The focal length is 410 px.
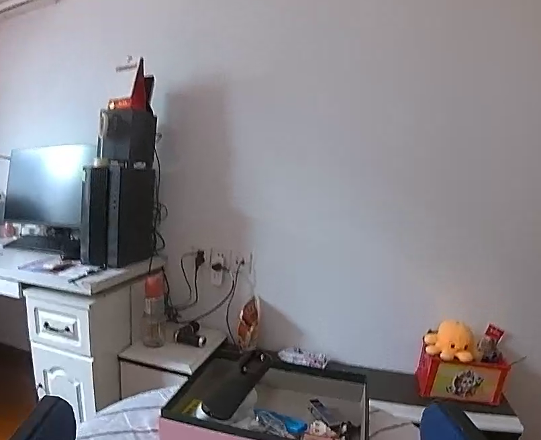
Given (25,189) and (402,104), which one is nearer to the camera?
(402,104)

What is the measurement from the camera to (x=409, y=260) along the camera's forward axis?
149.5 cm

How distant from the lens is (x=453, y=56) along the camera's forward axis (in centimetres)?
143.7

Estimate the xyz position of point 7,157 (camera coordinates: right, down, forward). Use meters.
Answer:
(-1.376, -0.383, 1.871)

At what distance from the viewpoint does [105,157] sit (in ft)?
4.628

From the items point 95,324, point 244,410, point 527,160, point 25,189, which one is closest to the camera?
point 244,410

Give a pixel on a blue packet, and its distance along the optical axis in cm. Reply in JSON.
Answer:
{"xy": [280, 422], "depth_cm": 48.1}

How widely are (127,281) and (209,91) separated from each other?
2.695ft

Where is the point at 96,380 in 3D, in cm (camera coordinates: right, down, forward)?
(-58.2, 52.3, 121.9)

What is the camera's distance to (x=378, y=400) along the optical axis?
4.147 feet

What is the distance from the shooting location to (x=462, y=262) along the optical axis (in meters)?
1.454

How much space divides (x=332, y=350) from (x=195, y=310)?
1.912 ft

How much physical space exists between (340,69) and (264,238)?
28.67 inches

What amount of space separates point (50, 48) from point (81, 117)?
1.611 ft

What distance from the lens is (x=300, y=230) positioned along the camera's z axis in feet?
5.172

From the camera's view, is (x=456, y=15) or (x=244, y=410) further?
(x=456, y=15)

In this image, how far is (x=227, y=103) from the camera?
1619mm

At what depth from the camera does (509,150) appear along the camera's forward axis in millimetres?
1404
